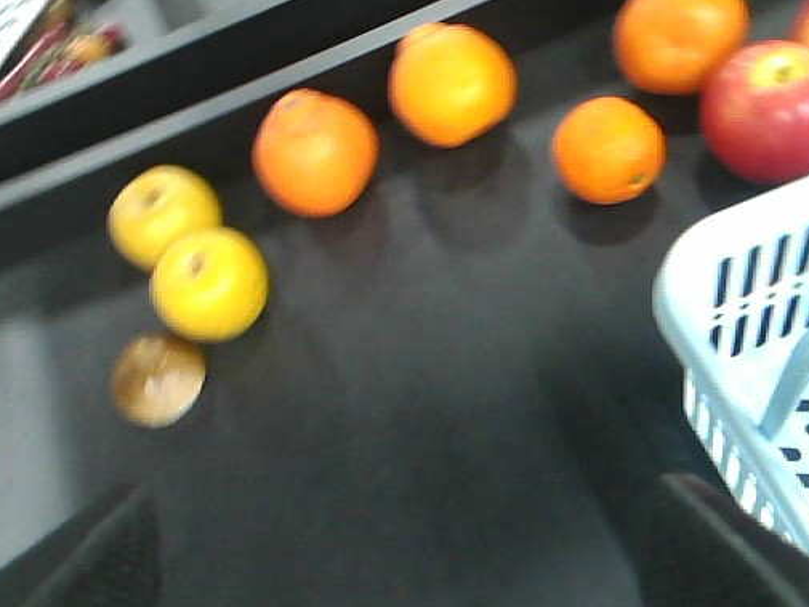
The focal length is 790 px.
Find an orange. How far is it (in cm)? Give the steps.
Location: (676, 31)
Edges: (614, 39), (745, 39)
Size in the image = 745 − 614 = 131 px
Actual size ≈ 9.4 cm
Depth = focal length × actual size / size in the image = 790 × 9.4 / 131 = 56.7 cm
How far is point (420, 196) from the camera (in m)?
0.654
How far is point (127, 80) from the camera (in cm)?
71.6
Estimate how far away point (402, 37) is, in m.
0.656
